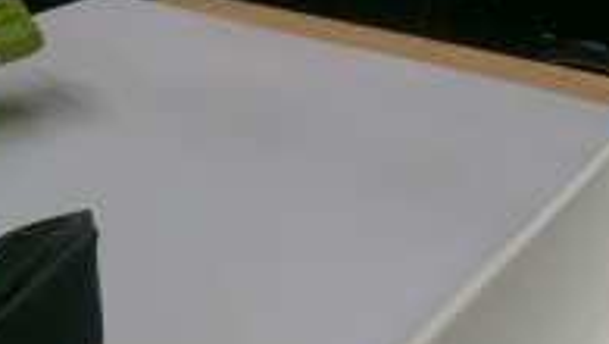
### Measure the straight-line distance from the surface at <341, 10> to the surface at <170, 195>.
1.435 m

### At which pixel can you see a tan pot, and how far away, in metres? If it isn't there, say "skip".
skip

